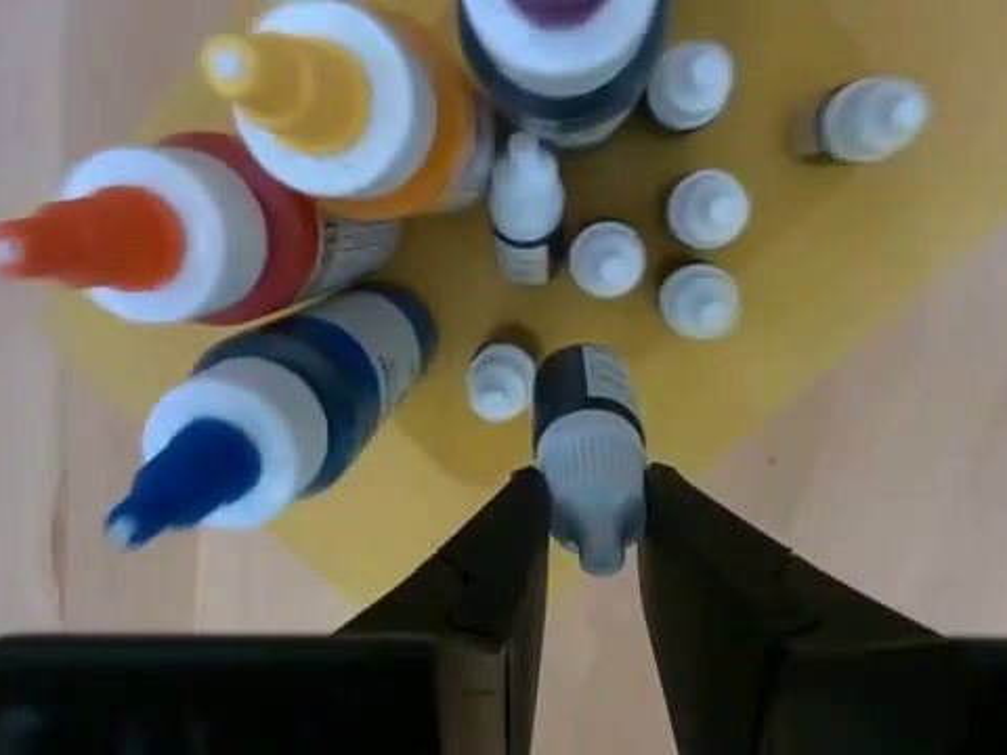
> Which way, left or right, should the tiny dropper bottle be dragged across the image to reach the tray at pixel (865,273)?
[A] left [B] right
B
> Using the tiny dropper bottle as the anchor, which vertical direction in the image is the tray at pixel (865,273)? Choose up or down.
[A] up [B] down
A
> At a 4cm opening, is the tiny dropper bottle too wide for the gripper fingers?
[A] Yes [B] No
B
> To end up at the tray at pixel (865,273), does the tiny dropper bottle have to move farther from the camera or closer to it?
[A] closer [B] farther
B
